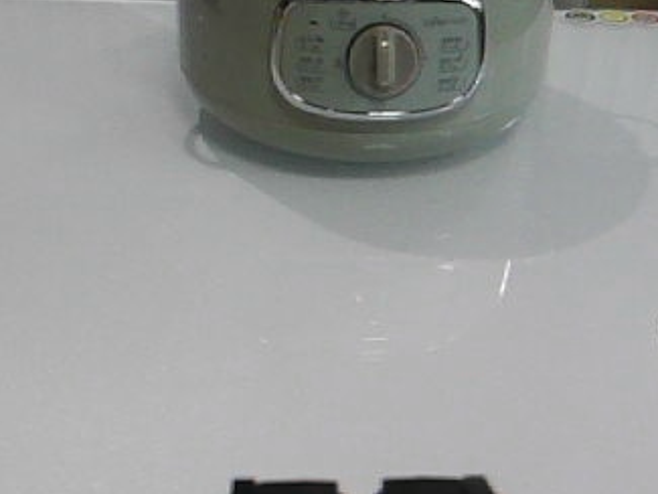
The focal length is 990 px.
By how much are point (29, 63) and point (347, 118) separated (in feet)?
0.961

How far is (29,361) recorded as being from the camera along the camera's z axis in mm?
467

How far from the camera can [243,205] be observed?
0.587m

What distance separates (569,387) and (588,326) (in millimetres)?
50

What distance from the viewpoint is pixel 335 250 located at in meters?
0.547

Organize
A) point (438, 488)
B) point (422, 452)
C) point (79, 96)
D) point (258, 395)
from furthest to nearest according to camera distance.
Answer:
point (79, 96), point (258, 395), point (422, 452), point (438, 488)

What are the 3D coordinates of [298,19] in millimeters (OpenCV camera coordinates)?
(-16, -123, 547)

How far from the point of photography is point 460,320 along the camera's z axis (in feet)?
1.623

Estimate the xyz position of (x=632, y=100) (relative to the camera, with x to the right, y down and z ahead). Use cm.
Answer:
(21.9, -10.5, 72.0)

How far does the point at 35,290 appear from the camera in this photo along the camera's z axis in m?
0.513

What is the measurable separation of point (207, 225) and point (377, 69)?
12.9 cm

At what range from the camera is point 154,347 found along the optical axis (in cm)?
47.6

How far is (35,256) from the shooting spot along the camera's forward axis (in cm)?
53.9

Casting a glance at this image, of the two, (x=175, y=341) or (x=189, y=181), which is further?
(x=189, y=181)

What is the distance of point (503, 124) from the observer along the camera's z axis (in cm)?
61.9

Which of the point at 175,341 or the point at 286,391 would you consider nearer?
the point at 286,391

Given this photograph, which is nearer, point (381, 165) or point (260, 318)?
point (260, 318)

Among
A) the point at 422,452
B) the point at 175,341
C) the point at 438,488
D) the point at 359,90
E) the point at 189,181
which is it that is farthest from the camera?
the point at 189,181

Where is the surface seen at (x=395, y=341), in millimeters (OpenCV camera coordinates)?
(32, 46, 480)

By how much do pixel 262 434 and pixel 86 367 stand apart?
9.5 cm

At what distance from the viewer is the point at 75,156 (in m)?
0.631

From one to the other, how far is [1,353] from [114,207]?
0.135m

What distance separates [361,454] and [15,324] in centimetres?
18.8
